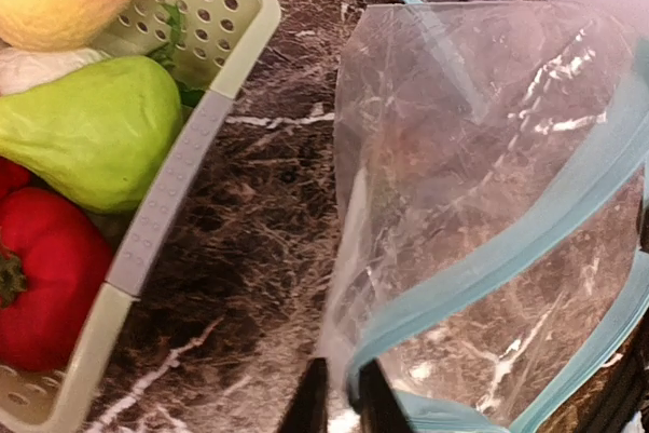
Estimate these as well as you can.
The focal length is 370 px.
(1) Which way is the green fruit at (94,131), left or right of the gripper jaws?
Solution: The green fruit at (94,131)? left.
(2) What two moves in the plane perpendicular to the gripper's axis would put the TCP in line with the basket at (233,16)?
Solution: The sideways and vertical offset from the gripper's axis to the basket at (233,16) is 5.6 centimeters to the left and 9.1 centimeters up.
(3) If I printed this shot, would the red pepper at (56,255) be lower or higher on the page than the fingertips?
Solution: The red pepper at (56,255) is higher in the shot.
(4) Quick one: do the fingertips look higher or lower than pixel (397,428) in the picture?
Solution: In the picture, the fingertips appear higher than pixel (397,428).
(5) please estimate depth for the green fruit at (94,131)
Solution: Roughly 11.1 centimeters from the viewpoint.
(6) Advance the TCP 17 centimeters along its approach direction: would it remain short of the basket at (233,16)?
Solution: no
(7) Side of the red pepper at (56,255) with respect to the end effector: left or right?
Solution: That's left.
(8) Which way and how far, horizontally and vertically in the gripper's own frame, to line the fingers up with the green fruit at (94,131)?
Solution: It's 8.8 centimeters to the left and 5.6 centimeters up in the gripper's frame.
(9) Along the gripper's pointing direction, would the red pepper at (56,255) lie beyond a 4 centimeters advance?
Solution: no
